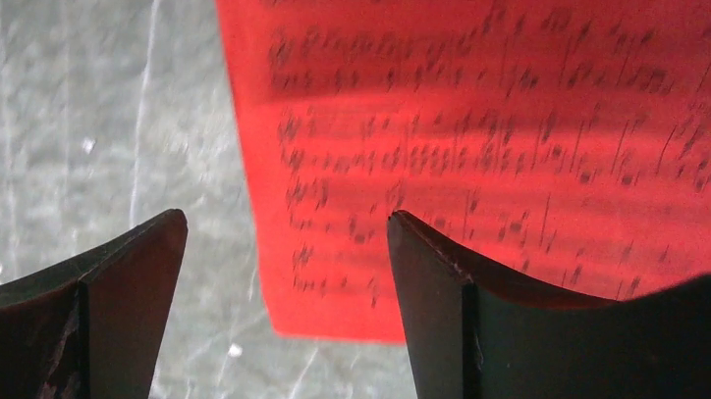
Please estimate the fingertips' distance from the red sheet-music page. A rough figure will do. Write numbers in words. nine centimetres
